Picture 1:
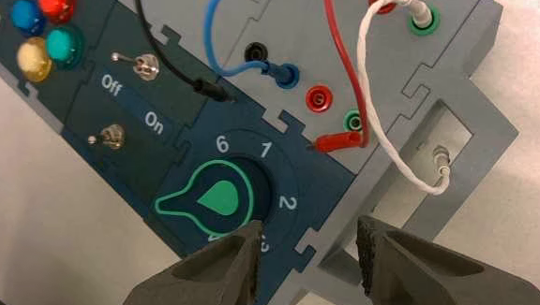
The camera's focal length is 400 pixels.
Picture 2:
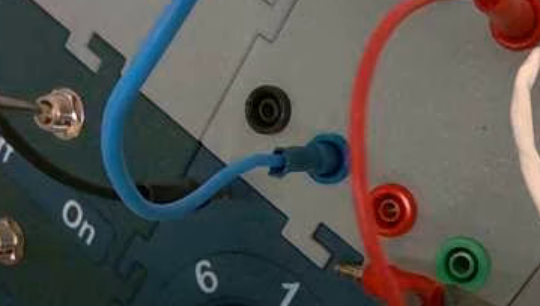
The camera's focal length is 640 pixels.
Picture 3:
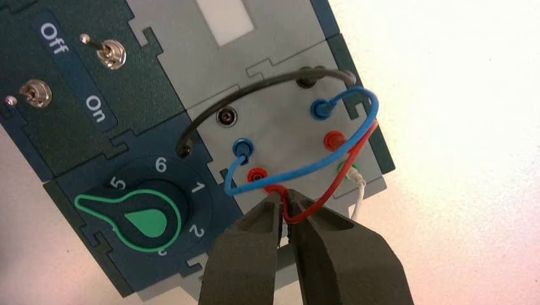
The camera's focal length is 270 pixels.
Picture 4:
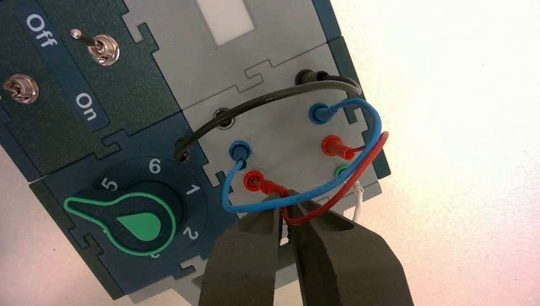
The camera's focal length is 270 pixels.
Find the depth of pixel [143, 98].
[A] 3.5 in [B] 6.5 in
[B]
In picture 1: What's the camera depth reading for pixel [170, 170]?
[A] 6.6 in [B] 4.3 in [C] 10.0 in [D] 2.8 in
[C]
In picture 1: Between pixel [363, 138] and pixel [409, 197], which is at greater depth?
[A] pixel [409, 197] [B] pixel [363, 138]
[A]
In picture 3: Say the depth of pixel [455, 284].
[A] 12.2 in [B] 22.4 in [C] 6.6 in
[A]
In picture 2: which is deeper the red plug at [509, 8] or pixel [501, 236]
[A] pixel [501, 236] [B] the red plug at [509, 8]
[A]
